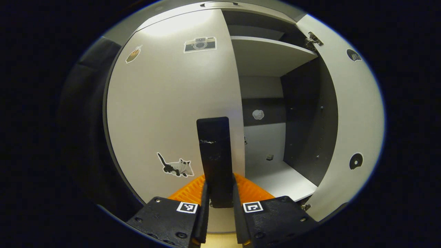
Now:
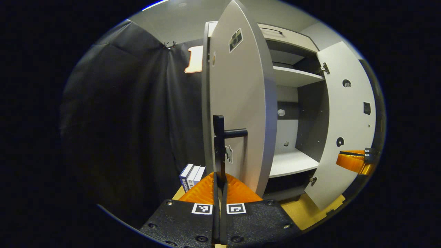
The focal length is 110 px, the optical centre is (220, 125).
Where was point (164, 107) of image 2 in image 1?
hidden
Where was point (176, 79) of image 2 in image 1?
hidden
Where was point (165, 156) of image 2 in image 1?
hidden
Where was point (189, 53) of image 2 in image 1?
hidden
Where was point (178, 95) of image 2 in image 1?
hidden
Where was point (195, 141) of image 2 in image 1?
hidden
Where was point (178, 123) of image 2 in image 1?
hidden
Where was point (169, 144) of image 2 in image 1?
hidden
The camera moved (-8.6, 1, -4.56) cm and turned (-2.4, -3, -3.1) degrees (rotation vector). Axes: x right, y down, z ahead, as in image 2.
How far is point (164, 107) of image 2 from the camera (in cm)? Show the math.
Match in image 1: hidden, so can't triangulate
Depth by eye ≈ 28.1 cm
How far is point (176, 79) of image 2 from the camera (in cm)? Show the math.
Match in image 1: hidden, so can't triangulate
Depth by eye ≈ 27.4 cm
